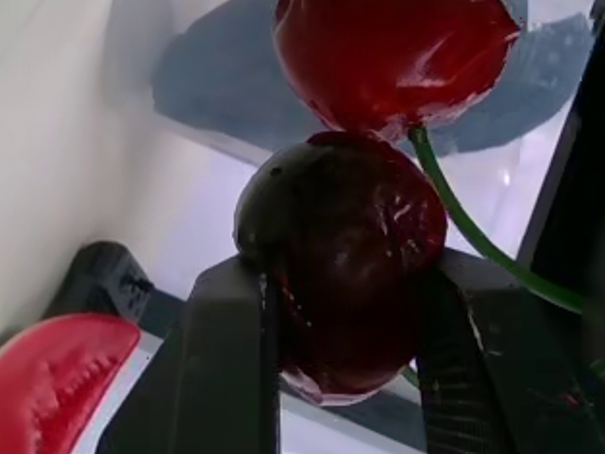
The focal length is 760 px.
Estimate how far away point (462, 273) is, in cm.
8.6
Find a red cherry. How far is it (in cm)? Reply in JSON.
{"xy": [395, 22], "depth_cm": 9.8}
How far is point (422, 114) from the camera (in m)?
0.10
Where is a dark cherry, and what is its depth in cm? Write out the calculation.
Location: (337, 259)
Endpoints: (310, 138), (393, 377)
Apparent size = √((393 − 310)² + (377 − 138)²) = 253 px
Actual size ≈ 3.2 cm
Depth = focal length × actual size ÷ apparent size = 760 × 3.2 ÷ 253 = 9.6 cm
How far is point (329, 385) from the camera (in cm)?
9.3
